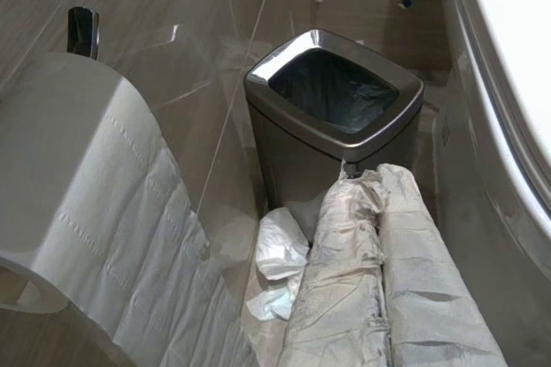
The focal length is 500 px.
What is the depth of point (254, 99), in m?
0.690
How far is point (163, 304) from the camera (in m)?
0.296
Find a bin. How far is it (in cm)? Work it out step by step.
Location: (336, 101)
Endpoints: (262, 168), (398, 66)
Apparent size = sqrt((398 - 262)^2 + (168 - 66)^2) = 170 px
Actual size ≈ 25.5 cm
Distance = focal length * actual size / apparent size = 500 * 25.5 / 170 = 75.0 cm
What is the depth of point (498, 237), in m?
0.493
